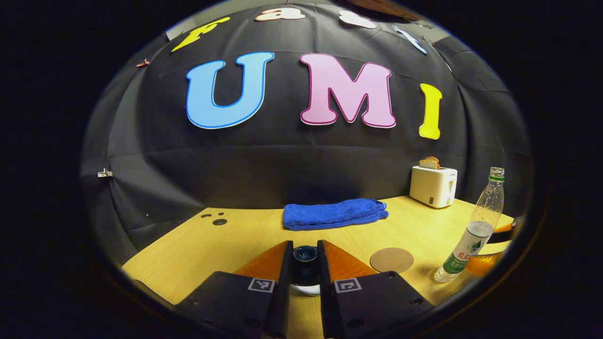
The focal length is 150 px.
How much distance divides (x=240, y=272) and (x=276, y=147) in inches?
15.91

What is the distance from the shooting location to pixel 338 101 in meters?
0.404

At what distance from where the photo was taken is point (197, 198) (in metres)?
0.503

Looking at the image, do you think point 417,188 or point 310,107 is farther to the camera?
point 417,188

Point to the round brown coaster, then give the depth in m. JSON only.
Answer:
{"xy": [391, 260], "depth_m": 0.200}

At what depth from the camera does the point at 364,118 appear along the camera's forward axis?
16.64 inches

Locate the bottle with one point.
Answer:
(476, 230)

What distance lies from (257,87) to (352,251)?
21.57 inches

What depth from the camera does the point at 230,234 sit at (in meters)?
0.348

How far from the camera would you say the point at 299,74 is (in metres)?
0.374

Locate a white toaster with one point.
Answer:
(433, 185)

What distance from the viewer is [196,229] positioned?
1.136 ft

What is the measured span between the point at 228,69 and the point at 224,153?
328 mm

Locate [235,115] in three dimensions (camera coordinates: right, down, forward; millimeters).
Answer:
(-193, -185, 378)

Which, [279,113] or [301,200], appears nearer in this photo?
[279,113]

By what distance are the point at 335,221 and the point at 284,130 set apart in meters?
0.338

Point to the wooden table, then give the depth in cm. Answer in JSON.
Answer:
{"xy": [198, 249], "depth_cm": 24.4}

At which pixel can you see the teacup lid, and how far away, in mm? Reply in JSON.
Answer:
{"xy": [305, 256], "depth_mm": 116}

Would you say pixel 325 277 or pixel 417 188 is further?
pixel 417 188

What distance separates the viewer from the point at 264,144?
436 mm

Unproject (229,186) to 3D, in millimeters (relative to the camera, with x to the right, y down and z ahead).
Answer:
(-258, 62, 489)

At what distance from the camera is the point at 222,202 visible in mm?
523

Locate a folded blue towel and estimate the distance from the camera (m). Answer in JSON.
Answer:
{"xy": [334, 213], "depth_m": 0.448}
